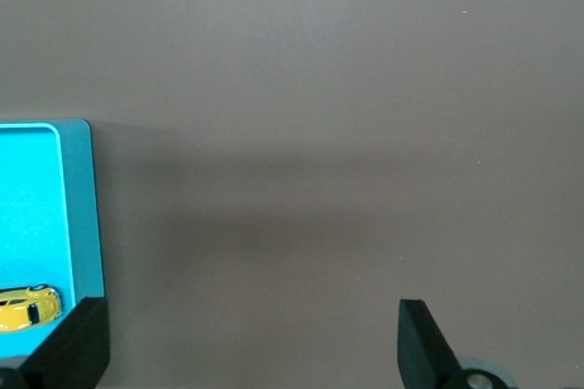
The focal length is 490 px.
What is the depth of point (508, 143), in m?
0.583
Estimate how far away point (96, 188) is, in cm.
58.5
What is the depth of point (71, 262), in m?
0.493
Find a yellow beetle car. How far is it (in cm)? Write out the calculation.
Position in the image: (6, 310)
Edges: (12, 288), (17, 331)
Size in pixels = sqrt((17 - 12)**2 + (331 - 288)**2) = 43 px
Real size ~ 4.9 cm
Depth = focal length * real size / size in pixels = 490 * 4.9 / 43 = 55.8 cm
